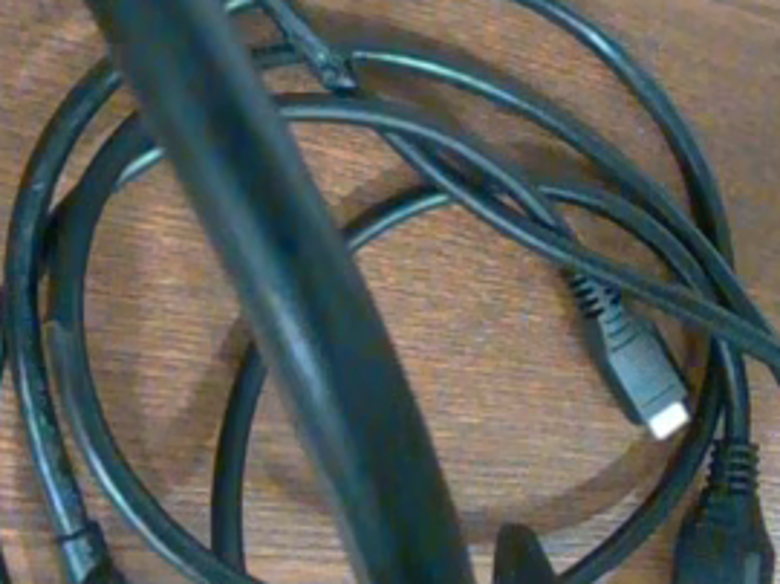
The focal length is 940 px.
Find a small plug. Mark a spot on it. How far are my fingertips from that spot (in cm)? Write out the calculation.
Where the fingertips would meet: at (475, 574), depth ≈ 9.5 cm
Small plug: at (723, 553), depth ≈ 20.7 cm
Forward = object depth - fingertip depth = 20.7 - 9.5 = 11.2 cm
Right of the fingertips ≈ 5.4 cm
Down from the fingertips ≈ 3.5 cm
Total distance = sqrt(forward^2 + right^2 + down^2) = sqrt(11.2^2 + 5.4^2 + 3.5^2) = 12.9 cm
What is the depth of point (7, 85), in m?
0.180
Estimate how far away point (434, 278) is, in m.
0.203
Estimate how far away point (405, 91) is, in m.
0.204
